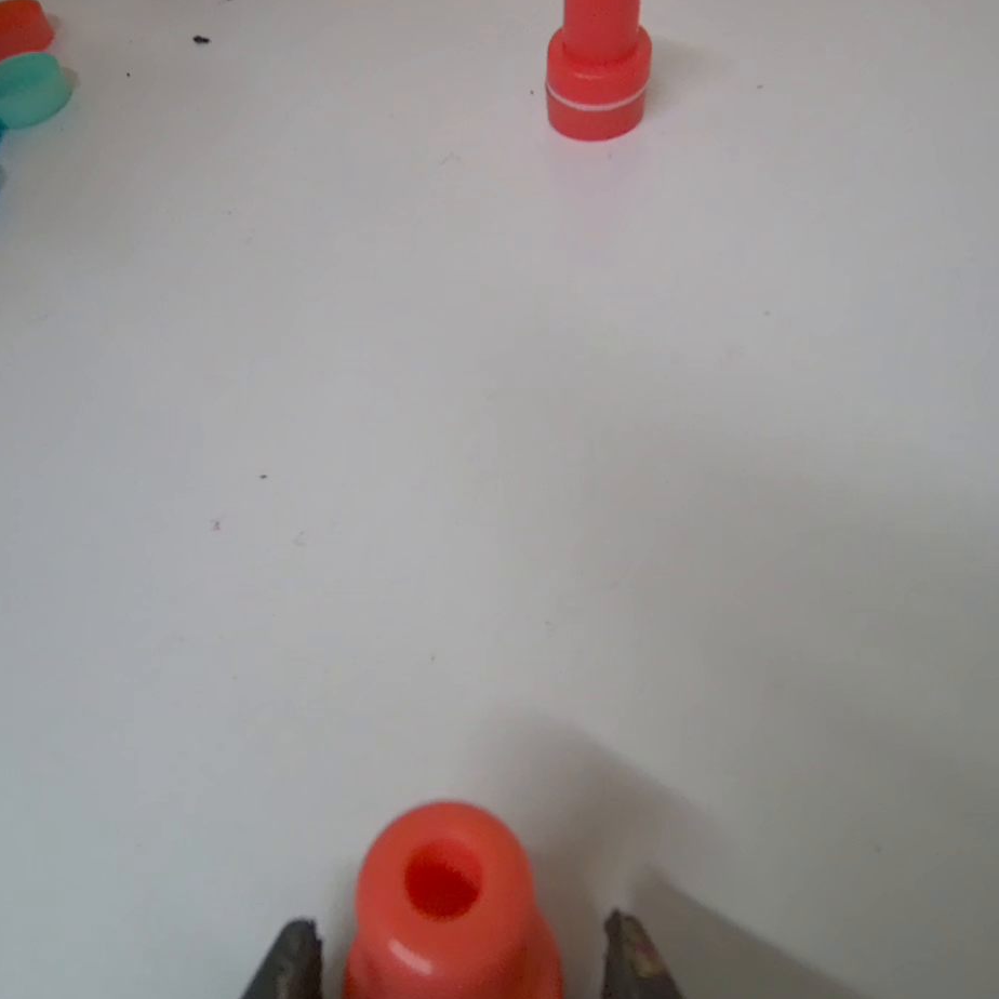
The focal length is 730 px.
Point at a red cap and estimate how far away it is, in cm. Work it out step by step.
Pixel: (600, 53)
Opposite edges: (558, 30), (644, 30)
Size in the image = 644 - 558 = 86 px
Physical size ≈ 2.1 cm
Distance = focal length × physical size / size in the image = 730 × 2.1 / 86 = 17.8 cm
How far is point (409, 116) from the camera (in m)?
0.211
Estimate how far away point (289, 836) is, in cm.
11.3
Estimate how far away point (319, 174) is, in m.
0.201
